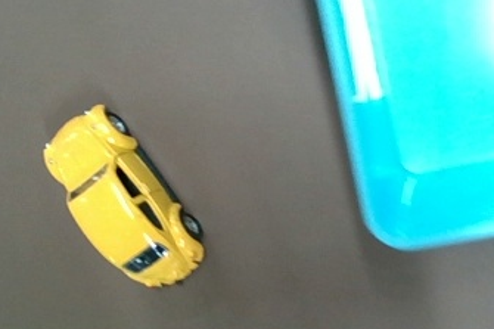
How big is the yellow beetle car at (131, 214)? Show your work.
Actual size ~ 10.7 cm
Opposite edges: (65, 124), (180, 281)
Apparent size = sqrt((180 - 65)**2 + (281 - 124)**2) = 195 px
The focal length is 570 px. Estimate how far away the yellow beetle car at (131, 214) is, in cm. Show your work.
Depth = focal length * actual size / apparent size = 570 * 10.7 / 195 = 31.3 cm
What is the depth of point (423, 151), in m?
0.298
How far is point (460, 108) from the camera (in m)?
0.290
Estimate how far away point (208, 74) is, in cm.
30.9
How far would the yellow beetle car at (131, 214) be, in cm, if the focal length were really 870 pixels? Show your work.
Depth = focal length * actual size / apparent size = 870 * 10.7 / 195 = 47.7 cm
